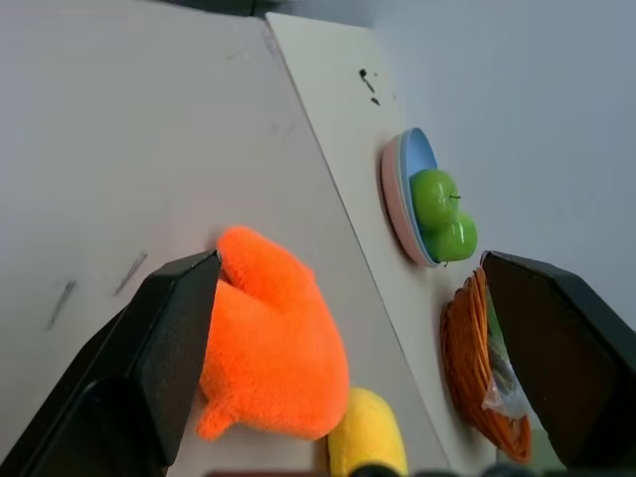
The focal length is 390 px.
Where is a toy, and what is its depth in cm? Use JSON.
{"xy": [274, 375], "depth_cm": 17.2}
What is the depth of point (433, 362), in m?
0.47
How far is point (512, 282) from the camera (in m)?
0.09
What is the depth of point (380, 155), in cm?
49.9
